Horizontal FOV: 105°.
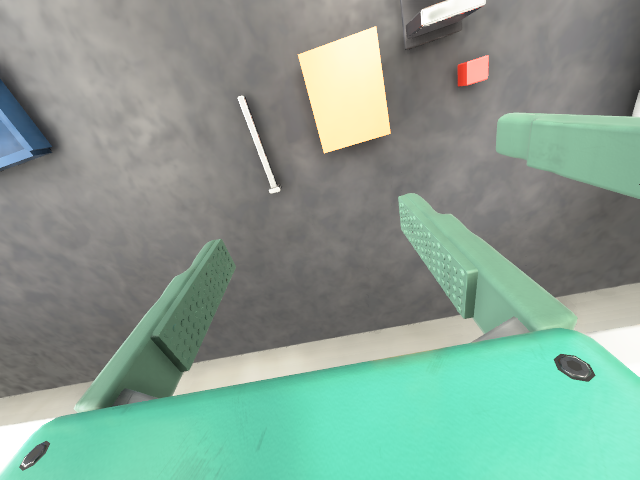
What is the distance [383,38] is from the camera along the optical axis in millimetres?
359

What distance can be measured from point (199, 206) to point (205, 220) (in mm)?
31

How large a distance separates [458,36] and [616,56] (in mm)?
243

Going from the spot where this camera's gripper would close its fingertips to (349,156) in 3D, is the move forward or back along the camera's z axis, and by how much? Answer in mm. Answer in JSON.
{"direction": "forward", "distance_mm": 294}

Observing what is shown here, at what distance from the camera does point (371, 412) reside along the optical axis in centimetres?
3.8

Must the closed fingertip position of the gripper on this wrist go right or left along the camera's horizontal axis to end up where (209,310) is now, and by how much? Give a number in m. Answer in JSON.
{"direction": "left", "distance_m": 0.048}

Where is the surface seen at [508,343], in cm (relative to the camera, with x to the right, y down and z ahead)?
(3.3, 1.8, 4.2)

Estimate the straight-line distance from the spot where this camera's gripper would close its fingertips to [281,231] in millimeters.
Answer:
378

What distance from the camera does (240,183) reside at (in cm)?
46.8

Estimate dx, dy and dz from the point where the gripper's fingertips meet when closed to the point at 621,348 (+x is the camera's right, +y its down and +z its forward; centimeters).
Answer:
(19.3, 7.1, 0.6)

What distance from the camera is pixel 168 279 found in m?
0.583

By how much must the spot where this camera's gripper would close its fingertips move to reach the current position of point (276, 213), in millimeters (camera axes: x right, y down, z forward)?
(-84, -50, 350)

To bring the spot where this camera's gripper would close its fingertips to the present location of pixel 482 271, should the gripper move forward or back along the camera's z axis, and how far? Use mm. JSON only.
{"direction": "back", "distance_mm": 73}

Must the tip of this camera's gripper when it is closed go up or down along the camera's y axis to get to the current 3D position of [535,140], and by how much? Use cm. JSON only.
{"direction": "up", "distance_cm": 4.6}

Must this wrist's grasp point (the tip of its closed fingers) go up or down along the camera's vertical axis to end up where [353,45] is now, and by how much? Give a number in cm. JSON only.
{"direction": "up", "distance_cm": 25.4}

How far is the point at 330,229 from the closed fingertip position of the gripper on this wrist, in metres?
0.367

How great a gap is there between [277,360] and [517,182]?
1.033m

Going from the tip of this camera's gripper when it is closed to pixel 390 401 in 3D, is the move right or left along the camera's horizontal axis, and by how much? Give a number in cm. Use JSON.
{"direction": "right", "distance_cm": 1.6}

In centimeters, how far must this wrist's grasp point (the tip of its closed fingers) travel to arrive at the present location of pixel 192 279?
6.7

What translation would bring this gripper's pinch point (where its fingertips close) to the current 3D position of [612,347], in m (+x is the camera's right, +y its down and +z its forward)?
(0.189, 0.071, 0.007)
